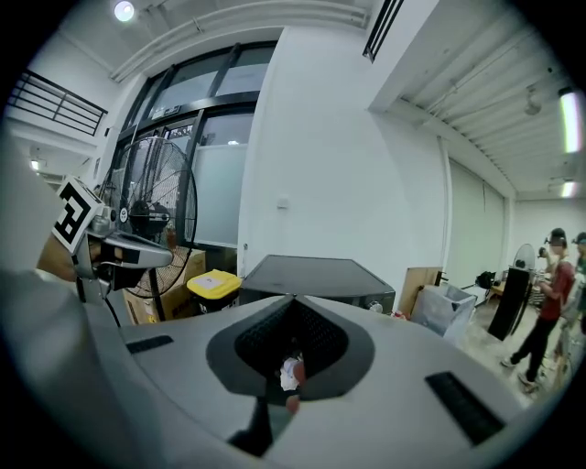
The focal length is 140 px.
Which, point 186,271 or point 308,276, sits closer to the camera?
point 308,276

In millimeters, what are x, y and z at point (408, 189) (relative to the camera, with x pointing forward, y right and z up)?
(1215, 1220, 432)

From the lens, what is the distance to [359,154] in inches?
46.86

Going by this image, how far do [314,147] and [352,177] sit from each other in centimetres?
45.2

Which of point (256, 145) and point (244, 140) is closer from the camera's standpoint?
point (256, 145)

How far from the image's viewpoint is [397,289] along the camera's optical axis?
1.278m

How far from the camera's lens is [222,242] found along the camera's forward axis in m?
1.574

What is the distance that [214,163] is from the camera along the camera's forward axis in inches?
60.08

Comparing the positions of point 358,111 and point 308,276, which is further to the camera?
point 358,111

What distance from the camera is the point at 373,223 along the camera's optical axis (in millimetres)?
1224

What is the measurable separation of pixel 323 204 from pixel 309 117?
35.60 inches

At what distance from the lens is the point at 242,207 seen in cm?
118.5

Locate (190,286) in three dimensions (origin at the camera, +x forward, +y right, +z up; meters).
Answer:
(0.906, -0.824, -0.450)

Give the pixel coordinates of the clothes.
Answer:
[291, 371]

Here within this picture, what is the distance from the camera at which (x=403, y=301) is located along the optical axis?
1.280 meters

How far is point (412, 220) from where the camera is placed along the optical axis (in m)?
1.233

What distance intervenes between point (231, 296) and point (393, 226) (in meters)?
1.612

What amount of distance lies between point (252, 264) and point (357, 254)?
983mm
